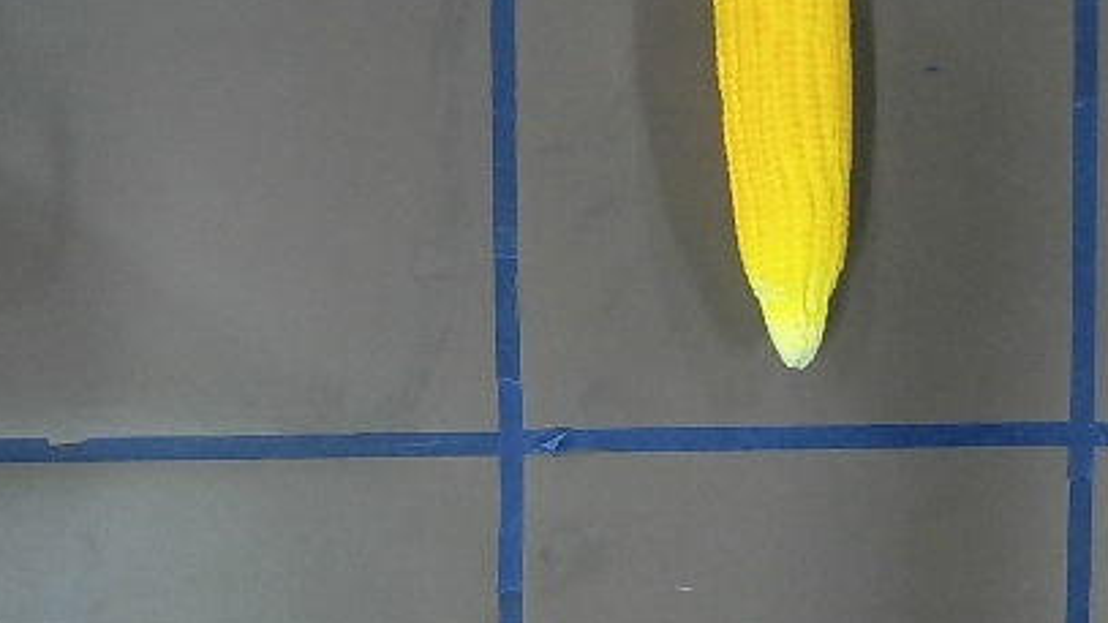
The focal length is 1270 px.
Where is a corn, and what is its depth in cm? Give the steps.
Position in the image: (779, 104)
Edges: (721, 120), (852, 111)
Size in pixels = √((852 − 721)² + (120 − 111)²) = 131 px
Actual size ≈ 4.8 cm
Depth = focal length × actual size / size in pixels = 1270 × 4.8 / 131 = 46.5 cm
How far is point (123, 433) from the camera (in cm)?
52.1
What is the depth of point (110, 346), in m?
0.519
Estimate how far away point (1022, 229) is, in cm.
52.1
